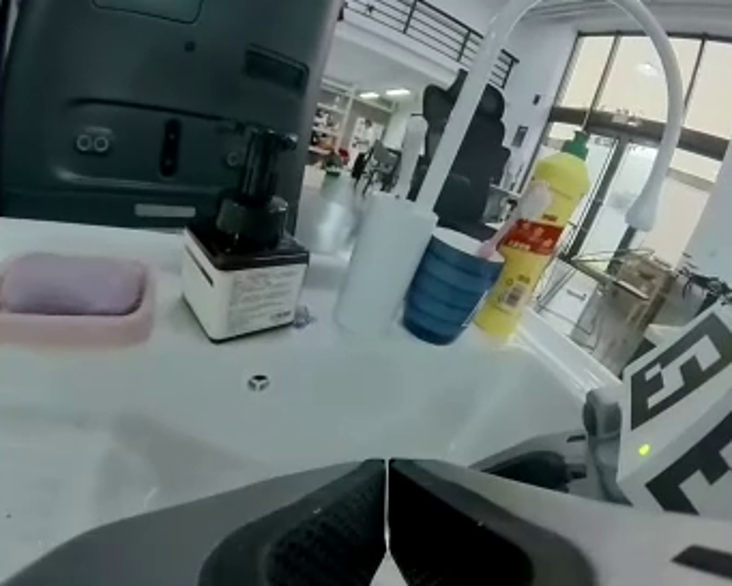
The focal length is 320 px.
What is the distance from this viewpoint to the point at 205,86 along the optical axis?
0.42 metres

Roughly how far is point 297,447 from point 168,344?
0.14 meters

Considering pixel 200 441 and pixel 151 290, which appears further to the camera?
pixel 200 441

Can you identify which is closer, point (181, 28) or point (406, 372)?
point (406, 372)

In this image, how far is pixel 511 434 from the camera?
0.32 meters

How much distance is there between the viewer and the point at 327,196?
374.9 centimetres

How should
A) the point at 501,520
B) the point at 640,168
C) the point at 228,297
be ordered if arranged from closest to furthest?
the point at 501,520 → the point at 228,297 → the point at 640,168

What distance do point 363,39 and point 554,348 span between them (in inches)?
226.64

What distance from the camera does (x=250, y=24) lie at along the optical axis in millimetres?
410

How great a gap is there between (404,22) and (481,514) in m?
6.31

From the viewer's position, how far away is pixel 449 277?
9.95 inches

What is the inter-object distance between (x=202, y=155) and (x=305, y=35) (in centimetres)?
27.1

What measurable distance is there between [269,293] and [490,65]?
22.6cm

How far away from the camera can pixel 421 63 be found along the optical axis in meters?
4.80

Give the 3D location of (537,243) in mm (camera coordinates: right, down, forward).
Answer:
(172, -51, 299)

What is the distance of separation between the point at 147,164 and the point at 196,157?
3.06 inches

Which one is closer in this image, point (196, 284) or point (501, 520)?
point (501, 520)

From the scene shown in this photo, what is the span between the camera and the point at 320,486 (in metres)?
0.08

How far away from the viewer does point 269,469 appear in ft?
0.85

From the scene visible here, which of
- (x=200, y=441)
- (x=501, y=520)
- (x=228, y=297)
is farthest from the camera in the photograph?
(x=200, y=441)

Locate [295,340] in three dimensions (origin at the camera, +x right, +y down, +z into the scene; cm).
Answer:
(-5.4, 3.6, 24.1)

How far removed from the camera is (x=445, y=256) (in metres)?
0.25

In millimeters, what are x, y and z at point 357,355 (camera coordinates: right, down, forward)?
(-7, 51, 259)
